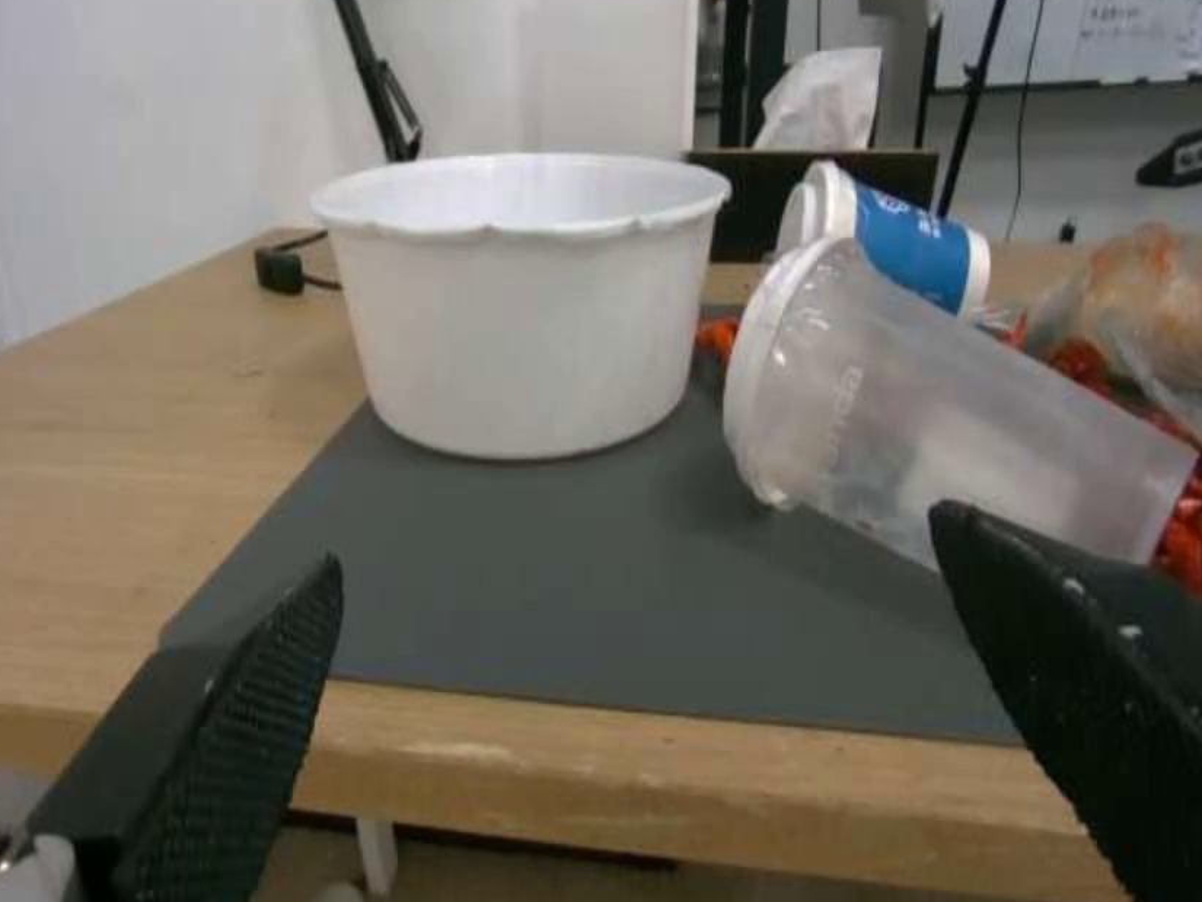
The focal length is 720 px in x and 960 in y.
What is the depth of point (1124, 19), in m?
2.134
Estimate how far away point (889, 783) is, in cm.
19.4
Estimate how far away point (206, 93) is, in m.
0.815
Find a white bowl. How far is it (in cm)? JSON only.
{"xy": [522, 287], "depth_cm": 30.8}
